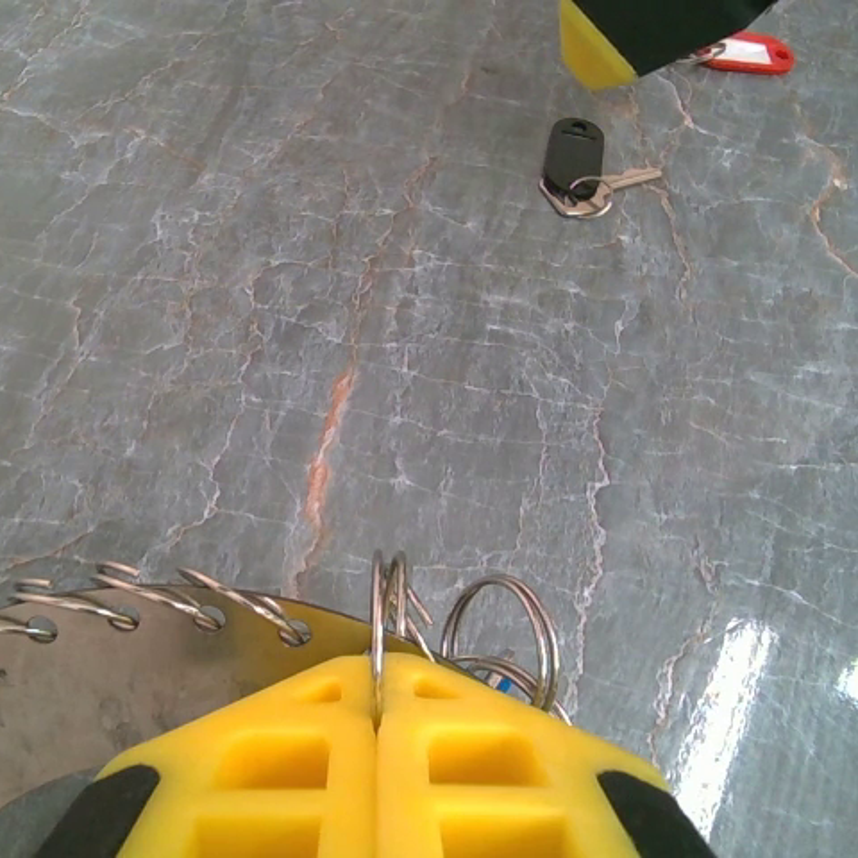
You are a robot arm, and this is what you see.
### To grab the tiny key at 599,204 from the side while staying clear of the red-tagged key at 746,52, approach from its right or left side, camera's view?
Left

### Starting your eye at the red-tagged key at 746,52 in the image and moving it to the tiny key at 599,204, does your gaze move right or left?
Left

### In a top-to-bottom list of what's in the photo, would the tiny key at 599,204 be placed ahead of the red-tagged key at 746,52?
No

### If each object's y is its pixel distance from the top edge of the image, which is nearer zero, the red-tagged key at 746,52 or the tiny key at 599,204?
The red-tagged key

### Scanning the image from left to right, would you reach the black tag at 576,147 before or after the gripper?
After

